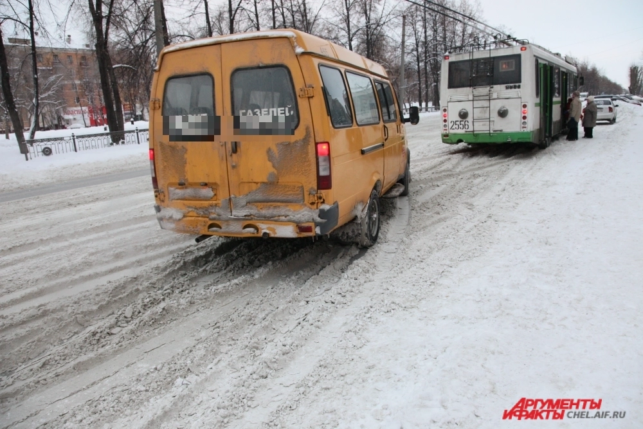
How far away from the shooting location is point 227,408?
2.95 metres

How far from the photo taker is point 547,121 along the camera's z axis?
14.0 m

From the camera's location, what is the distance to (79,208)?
9117mm

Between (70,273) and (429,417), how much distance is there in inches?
188

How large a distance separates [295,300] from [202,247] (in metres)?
2.31

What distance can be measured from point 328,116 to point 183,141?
1.64 m

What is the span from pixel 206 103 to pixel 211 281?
6.51 ft

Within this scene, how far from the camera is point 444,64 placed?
1317 centimetres

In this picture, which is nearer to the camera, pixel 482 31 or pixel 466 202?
pixel 466 202

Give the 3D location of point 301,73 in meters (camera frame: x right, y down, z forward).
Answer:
(-0.20, -1.42, 4.41)

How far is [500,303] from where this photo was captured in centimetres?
395

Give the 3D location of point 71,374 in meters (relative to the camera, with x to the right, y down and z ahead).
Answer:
(-1.97, 1.26, 3.46)

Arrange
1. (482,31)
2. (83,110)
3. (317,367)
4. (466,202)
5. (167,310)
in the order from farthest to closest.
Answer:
(83,110), (482,31), (466,202), (167,310), (317,367)

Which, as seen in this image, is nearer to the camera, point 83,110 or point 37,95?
point 37,95

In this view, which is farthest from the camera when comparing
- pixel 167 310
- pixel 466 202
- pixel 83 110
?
pixel 83 110

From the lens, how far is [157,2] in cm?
1395

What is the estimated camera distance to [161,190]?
5062 millimetres

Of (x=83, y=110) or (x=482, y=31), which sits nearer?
(x=482, y=31)

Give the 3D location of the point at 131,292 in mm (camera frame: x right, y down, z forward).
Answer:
(-2095, 865, 4852)

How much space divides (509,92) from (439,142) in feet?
19.0

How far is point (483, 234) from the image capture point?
5906mm

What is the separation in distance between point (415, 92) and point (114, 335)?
231ft

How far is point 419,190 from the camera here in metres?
9.27
